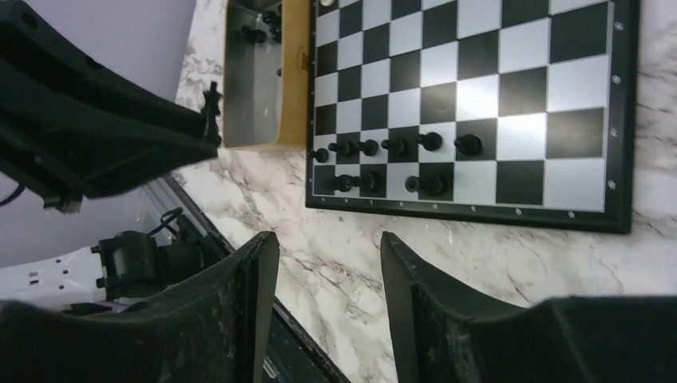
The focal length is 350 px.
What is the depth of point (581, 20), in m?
0.217
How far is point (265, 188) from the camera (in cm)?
46.1
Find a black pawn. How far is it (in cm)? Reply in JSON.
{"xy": [429, 140], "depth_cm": 28.0}
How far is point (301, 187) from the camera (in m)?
0.415
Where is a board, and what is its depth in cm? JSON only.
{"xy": [508, 72], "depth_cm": 24.6}
